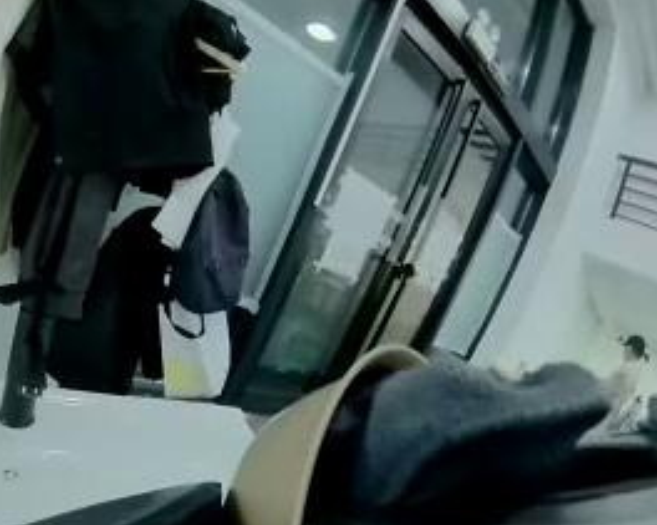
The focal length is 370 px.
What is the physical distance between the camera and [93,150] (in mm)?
573

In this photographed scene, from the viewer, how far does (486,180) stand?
9.623 ft

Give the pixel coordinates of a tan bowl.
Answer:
[277, 476]

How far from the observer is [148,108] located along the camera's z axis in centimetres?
63.7

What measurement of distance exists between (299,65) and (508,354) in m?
3.145

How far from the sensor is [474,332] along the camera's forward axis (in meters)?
3.641

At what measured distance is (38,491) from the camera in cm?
25.5

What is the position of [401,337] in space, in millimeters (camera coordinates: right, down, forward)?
(547, 538, 2771)

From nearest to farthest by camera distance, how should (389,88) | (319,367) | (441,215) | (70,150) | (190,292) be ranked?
(70,150)
(190,292)
(389,88)
(319,367)
(441,215)

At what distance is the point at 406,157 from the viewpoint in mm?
2299

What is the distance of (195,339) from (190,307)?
10.8 centimetres

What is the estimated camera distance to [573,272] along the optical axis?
3999mm

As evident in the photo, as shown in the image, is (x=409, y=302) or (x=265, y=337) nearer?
(x=265, y=337)

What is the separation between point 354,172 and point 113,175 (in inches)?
58.74

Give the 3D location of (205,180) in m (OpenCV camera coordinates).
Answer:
(-0.283, -0.200, 0.849)

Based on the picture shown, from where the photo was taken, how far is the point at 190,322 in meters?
0.923

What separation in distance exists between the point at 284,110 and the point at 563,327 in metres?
3.874

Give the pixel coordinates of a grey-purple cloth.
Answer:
(471, 421)

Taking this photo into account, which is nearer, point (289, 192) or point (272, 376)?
point (289, 192)
